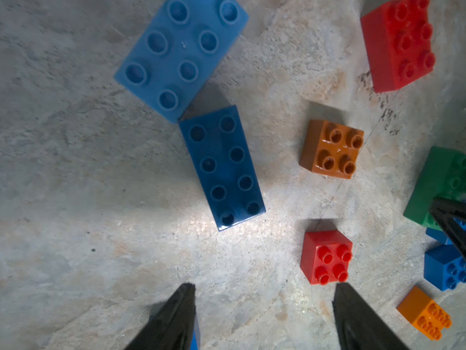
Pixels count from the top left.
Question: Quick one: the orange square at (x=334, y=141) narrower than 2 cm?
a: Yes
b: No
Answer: b

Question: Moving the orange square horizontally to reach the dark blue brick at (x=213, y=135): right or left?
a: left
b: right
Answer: a

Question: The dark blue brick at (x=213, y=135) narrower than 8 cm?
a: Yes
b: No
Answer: a

